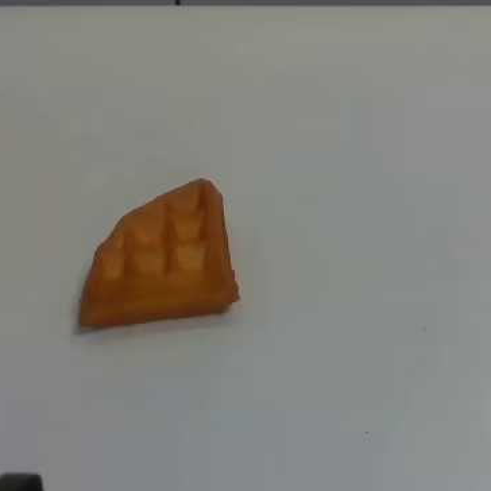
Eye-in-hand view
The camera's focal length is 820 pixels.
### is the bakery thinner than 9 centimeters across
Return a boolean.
True

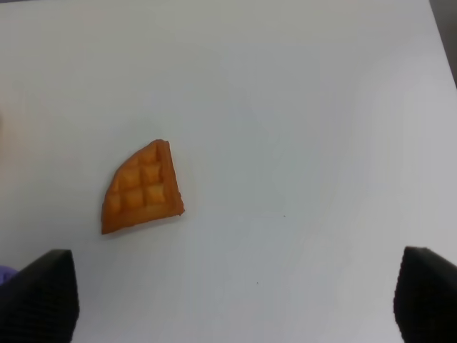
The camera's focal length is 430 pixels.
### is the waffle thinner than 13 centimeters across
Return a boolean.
True

